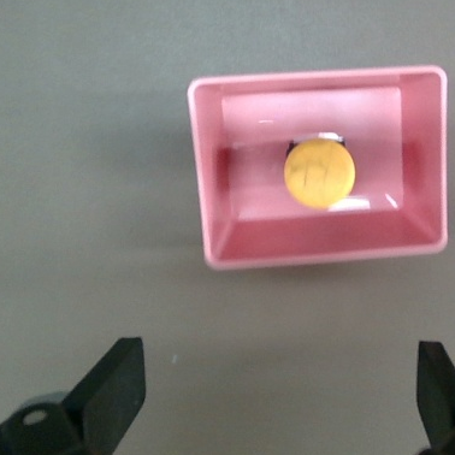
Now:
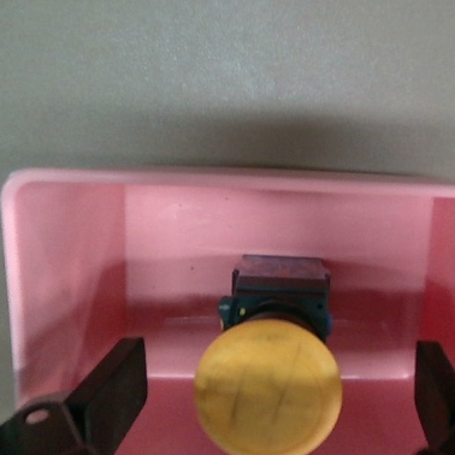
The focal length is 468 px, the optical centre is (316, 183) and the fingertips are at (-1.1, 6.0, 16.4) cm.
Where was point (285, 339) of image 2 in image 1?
[324, 143]
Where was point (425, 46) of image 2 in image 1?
[386, 4]
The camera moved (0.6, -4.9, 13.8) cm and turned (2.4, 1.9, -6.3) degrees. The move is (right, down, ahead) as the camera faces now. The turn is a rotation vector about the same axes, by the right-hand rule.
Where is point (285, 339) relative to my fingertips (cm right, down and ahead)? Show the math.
Same point in image 1: (324, 143)
Lens distortion: small
Without the rotation = (324, 143) rotated by (-2.4, -1.9, 6.3) degrees = (312, 163)
Disparity in y = 163 - 339 = -176 px
Pixels from centre = 163 - 183 = -20 px
Depth = (focal length · move down - pixels from centre · move ahead) / disparity = (468 · (-4.9) - (-20) · 13.8) / (-176) = (-2293.2 - (-276)) / (-176) = -2017.2 / (-176) = 11.5 cm
Right of the camera = (x - centre x) · depth / focal length = (285 - 316) · 11.5 / 468 = -0.8 cm
Down from the camera = (y - centre y) · depth / focal length = (339 - 183) · 11.5 / 468 = 3.8 cm
From the fingertips = (right, down, depth) - fingertips = (-0.8, 3.8, 11.5) - (-1.1, 6.0, 16.4) = (0.3, -2.2, -4.9) cm
Between the fingers? no
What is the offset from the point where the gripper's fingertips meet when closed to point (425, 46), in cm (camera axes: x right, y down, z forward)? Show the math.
Same point in image 1: (386, 4)
Lens distortion: small
Without the rotation = (386, 4) rotated by (-2.4, -1.9, 6.3) degrees = (387, 35)
Disparity in x = 387 - 425 = -38 px
Pixels from centre = 387 - 316 = 71 px
Depth = (focal length · move right - pixels from centre · move ahead) / disparity = (468 · 0.6 - 71 · 13.8) / (-38) = (280.8 - 979.8) / (-38) = -699 / (-38) = 18.4 cm
Right of the camera = (x - centre x) · depth / focal length = (425 - 316) · 18.4 / 468 = 4.3 cm
Down from the camera = (y - centre y) · depth / focal length = (46 - 183) · 18.4 / 468 = -5.4 cm
From the fingertips = (right, down, depth) - fingertips = (4.3, -5.4, 18.4) - (-1.1, 6.0, 16.4) = (5.4, -11.4, 2.0) cm
Between the fingers? no
